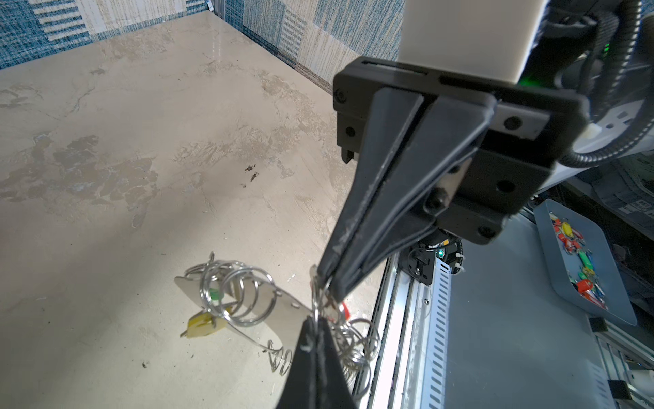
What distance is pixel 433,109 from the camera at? About 4 inches.
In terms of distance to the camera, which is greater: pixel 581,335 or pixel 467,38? Pixel 581,335.
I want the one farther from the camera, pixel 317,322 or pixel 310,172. Pixel 310,172.
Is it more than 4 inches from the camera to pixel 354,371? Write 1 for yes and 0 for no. 0
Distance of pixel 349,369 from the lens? About 3 inches.
